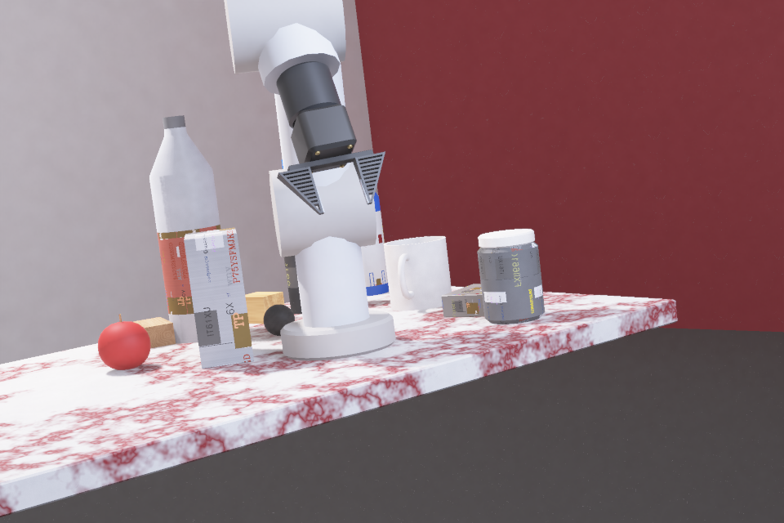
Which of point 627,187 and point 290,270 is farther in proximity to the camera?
point 627,187

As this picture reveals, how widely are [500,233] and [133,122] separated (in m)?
3.908

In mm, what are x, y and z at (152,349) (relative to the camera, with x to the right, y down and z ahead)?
(-328, 120, 1692)

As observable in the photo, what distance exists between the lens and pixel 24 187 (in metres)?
4.869

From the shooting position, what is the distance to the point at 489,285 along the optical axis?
1555 mm

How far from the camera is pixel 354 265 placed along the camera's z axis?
58.65 inches

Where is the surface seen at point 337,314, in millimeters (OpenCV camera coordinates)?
(-65, 63, 1480)

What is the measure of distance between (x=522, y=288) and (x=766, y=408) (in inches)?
98.93

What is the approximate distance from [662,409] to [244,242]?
238.5 cm

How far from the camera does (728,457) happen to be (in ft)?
11.040

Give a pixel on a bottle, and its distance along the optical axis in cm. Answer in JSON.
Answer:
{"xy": [180, 216], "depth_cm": 168.6}

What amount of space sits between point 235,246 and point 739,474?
6.927 feet

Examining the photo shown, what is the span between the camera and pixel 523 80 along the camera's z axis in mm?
5570

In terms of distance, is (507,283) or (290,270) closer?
(507,283)

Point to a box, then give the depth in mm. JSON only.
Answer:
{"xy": [218, 297], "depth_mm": 1495}

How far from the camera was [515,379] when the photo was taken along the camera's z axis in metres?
4.627

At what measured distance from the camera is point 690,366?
177.07 inches

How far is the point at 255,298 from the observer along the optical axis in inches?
70.84

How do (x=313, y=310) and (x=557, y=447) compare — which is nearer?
(x=313, y=310)
